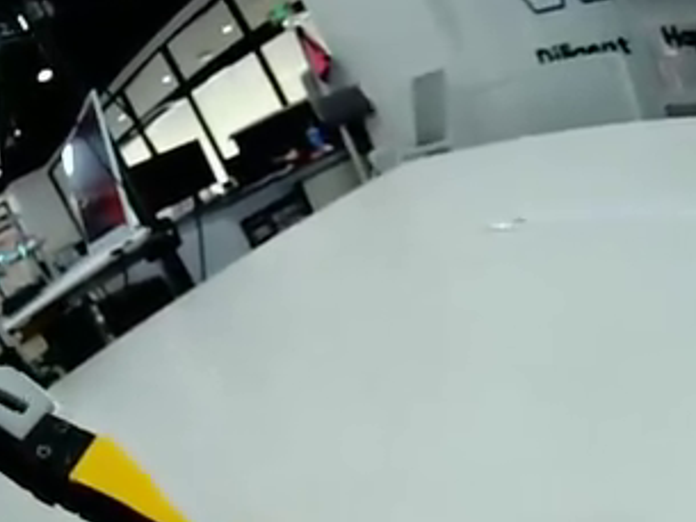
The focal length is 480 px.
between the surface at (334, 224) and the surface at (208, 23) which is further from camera the surface at (208, 23)
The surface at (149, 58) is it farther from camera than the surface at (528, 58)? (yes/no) yes
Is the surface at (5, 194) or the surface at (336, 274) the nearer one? the surface at (336, 274)
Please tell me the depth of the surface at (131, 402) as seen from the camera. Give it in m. 0.4m
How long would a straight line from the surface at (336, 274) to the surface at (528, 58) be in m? 1.8m
